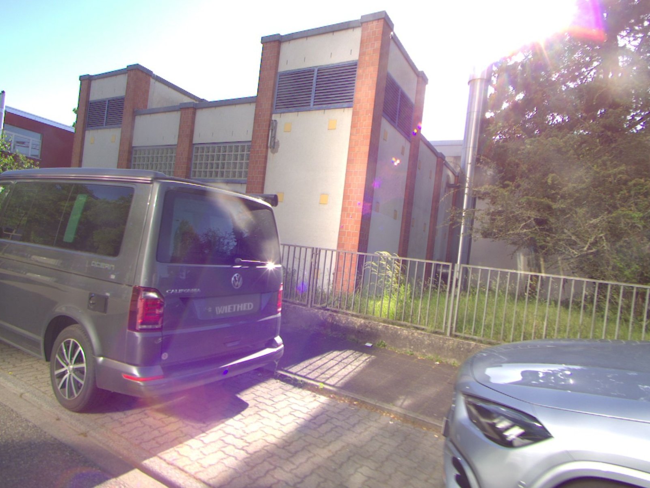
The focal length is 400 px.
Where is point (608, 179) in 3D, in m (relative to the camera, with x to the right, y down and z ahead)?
(5.12, -1.12, 7.34)

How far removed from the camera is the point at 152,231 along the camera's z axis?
293 centimetres

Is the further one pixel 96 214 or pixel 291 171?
pixel 291 171

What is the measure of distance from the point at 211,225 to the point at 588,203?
876 cm

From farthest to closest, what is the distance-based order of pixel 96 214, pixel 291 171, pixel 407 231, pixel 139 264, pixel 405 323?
pixel 407 231, pixel 291 171, pixel 405 323, pixel 96 214, pixel 139 264

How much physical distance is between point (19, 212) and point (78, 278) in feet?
4.77

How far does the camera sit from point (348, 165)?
8.65 m

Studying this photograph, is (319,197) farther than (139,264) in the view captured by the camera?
Yes

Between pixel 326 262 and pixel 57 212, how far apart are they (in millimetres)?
5937

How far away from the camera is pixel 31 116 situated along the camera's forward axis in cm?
3114

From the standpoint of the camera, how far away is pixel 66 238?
3.23m

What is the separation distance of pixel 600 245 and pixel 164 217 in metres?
7.87

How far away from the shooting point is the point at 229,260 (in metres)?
3.50

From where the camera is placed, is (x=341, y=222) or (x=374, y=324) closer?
(x=374, y=324)

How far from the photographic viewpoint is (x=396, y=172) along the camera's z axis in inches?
400

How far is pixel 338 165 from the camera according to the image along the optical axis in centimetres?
888

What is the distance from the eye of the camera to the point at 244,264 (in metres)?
3.60

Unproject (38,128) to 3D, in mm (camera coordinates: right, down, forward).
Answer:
(-22604, -8742, 31618)

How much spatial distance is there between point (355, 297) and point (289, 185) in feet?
12.3

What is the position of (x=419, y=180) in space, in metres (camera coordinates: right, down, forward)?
(2.76, -1.79, 11.82)

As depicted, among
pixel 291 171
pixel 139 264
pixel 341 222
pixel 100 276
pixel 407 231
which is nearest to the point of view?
pixel 139 264

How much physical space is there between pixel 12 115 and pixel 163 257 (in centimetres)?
3637

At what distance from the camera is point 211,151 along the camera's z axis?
36.1ft
